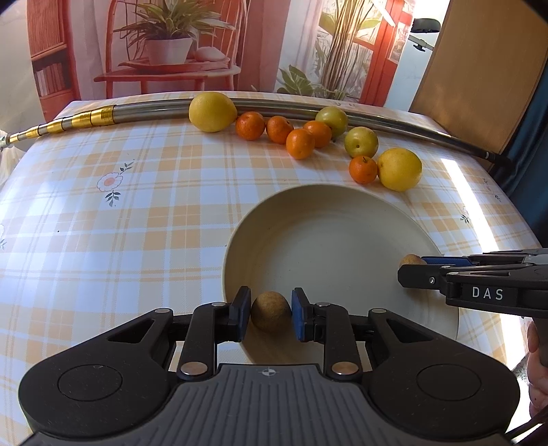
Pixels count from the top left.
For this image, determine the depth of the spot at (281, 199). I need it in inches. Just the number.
8.6
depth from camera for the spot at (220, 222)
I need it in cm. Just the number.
22.4
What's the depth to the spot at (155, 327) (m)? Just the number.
0.079
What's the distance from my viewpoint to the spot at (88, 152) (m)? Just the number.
0.266
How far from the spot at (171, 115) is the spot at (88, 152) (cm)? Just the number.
13.1
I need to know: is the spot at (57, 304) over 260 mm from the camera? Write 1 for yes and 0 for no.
0
